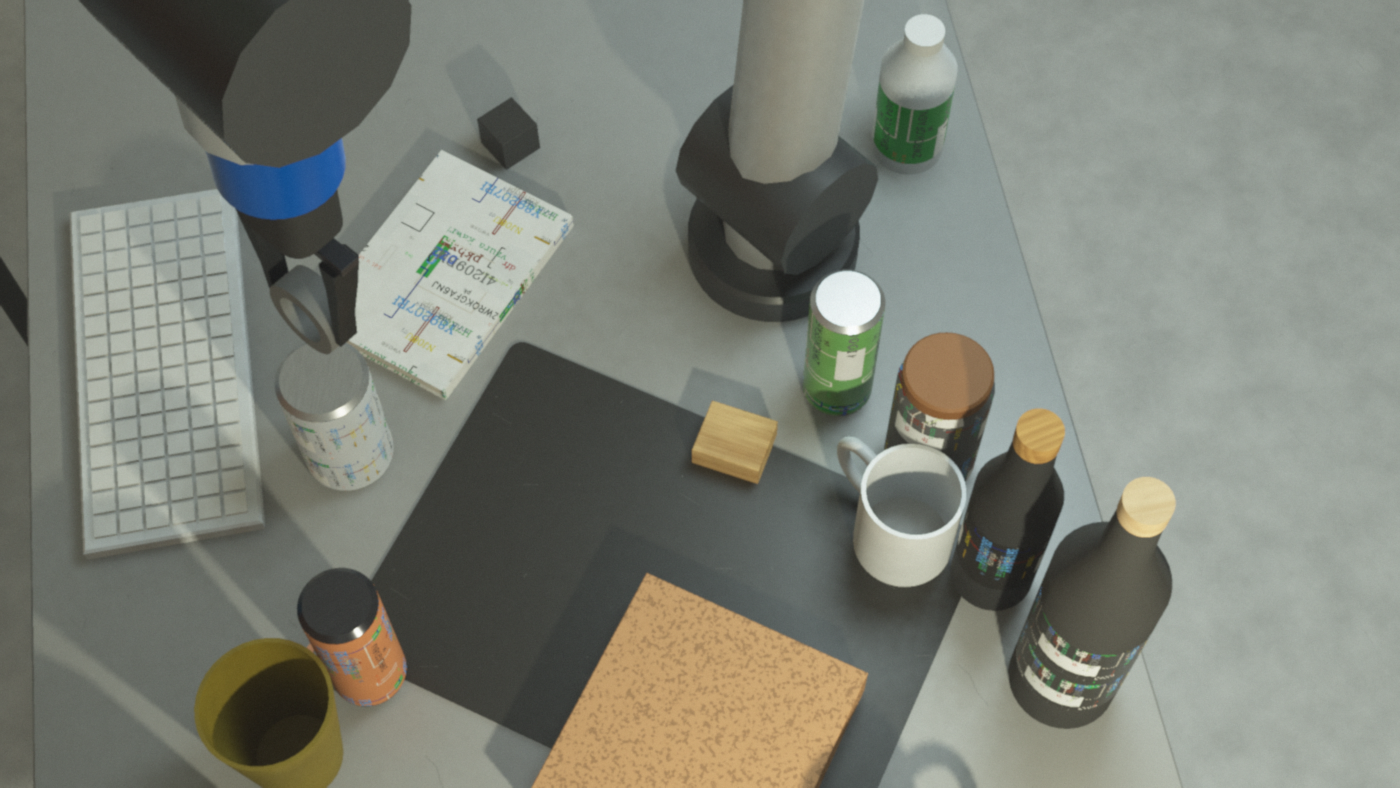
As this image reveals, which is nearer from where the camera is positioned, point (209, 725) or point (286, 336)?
point (209, 725)

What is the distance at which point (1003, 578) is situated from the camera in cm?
130.4

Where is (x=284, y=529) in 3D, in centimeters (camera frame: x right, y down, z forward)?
(-30.7, 10.0, 139.3)

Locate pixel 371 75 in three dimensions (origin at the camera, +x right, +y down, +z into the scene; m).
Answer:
(-0.147, -0.142, 0.844)

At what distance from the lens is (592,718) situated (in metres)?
1.283

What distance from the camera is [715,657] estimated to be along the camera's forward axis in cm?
130.3

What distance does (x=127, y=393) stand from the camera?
4.684 feet

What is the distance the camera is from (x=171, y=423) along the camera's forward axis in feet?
4.644

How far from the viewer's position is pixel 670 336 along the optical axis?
146.7cm

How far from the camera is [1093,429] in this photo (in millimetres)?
2125

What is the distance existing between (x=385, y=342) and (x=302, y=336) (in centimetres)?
37.7

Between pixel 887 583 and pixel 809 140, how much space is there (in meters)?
0.324

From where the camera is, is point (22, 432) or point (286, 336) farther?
point (22, 432)

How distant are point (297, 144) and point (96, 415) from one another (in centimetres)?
65.6

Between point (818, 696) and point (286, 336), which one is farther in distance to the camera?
point (286, 336)

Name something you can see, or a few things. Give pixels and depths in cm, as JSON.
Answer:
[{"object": "can", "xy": [352, 636], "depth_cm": 121.3}]

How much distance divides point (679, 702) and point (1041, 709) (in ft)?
0.819

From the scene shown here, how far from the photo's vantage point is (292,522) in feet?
4.580
